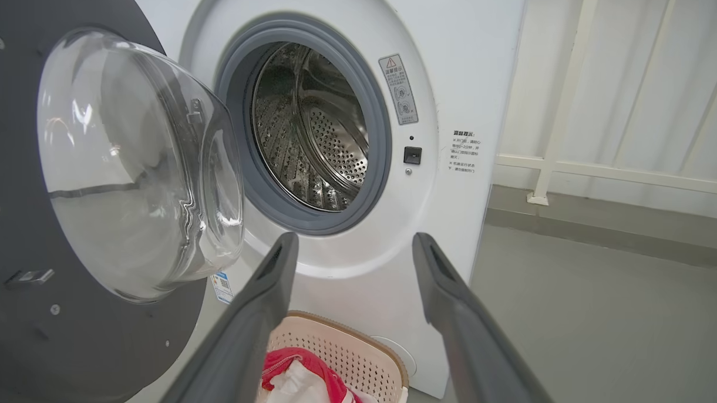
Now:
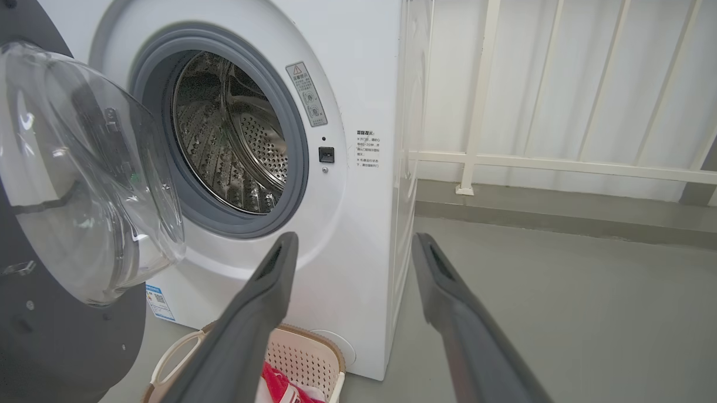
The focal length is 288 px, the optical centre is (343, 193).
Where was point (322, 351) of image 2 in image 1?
[382, 359]
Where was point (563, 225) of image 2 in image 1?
[654, 248]
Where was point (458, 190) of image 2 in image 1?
[530, 198]
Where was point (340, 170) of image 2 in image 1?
[427, 172]
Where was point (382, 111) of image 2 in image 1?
[488, 111]
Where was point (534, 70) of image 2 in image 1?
[633, 69]
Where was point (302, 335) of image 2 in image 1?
[361, 339]
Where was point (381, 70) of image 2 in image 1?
[493, 64]
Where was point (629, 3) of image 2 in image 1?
out of view
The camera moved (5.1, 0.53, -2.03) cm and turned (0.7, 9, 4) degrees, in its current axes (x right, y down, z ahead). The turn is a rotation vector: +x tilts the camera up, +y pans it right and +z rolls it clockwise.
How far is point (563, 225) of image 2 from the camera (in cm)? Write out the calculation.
Same point in image 1: (654, 248)
Lens distortion: too large to triangulate
Depth by eye ≈ 102.0 cm
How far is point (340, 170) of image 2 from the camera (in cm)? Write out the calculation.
Same point in image 1: (427, 172)
Lens distortion: small
With the camera's turn undone = (427, 172) rotated by (-0.7, -9, -4) degrees = (378, 172)
Disparity in x = 378 − 340 = 38 px
Pixels from centre = 378 − 343 = 35 px
Depth = (focal length × move right − pixels from centre × move ahead) ÷ disparity = (288 × 5.1 − 35 × (-2.03)) ÷ 38 = (1468.8 − (-71.05)) ÷ 38 = 1539.85 ÷ 38 = 40.5 cm
